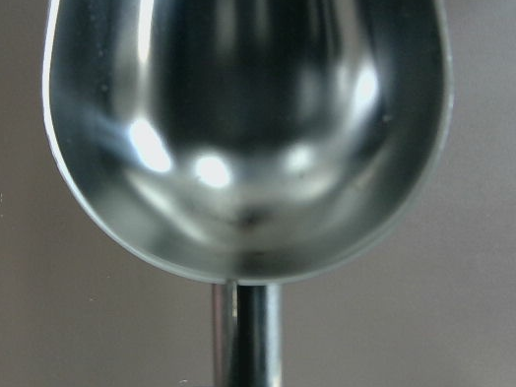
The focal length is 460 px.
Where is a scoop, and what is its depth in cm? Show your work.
Location: (247, 96)
Endpoints: (59, 167), (428, 167)
Apparent span = 428 − 59 = 369 px
Real span ≈ 11.8 cm
Depth = focal length × real span ÷ apparent span = 460 × 11.8 ÷ 369 = 14.7 cm
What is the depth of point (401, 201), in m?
0.145
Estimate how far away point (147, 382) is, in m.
0.336
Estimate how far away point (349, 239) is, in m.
0.137
